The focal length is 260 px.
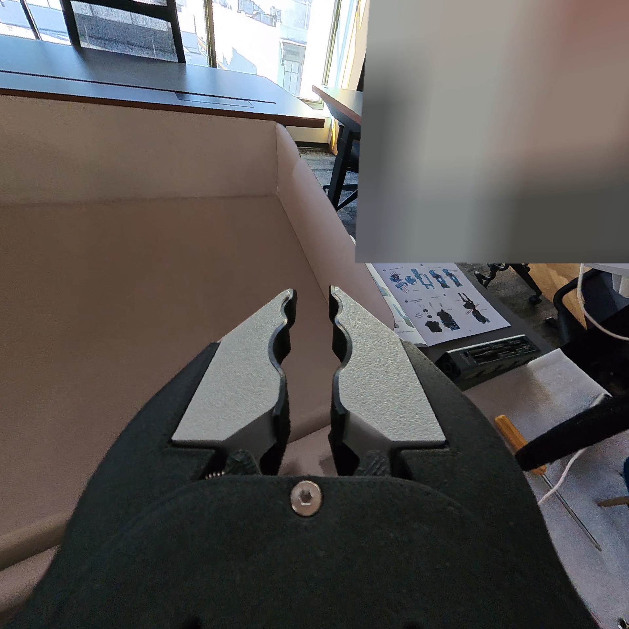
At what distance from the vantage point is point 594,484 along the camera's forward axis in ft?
1.073

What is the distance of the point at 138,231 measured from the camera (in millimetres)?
280

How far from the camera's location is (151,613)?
38mm

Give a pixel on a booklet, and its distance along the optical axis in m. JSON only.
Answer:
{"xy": [439, 299], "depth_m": 0.511}

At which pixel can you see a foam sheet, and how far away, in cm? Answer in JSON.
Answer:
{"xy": [544, 391], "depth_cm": 41.1}

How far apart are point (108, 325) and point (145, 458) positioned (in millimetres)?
217

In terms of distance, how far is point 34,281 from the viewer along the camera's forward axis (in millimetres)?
227

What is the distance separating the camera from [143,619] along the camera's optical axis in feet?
0.123

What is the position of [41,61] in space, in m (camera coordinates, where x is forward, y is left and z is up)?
(0.880, 0.909, 0.845)

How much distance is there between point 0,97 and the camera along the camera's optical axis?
0.222m

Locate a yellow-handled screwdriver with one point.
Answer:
[510, 439]

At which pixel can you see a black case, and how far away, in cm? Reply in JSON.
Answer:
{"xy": [490, 357], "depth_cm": 39.2}

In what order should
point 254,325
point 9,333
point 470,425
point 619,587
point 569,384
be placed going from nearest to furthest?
point 470,425, point 254,325, point 9,333, point 619,587, point 569,384

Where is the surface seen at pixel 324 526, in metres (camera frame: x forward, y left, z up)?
(0.046, -0.002, -0.037)

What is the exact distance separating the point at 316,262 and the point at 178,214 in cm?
16.8

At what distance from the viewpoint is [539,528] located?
0.162 ft

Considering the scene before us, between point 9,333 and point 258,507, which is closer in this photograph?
point 258,507

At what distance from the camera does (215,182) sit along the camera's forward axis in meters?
0.327

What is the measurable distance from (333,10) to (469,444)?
3813 millimetres

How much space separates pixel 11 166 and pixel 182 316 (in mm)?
206

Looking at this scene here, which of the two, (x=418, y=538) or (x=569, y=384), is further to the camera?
(x=569, y=384)
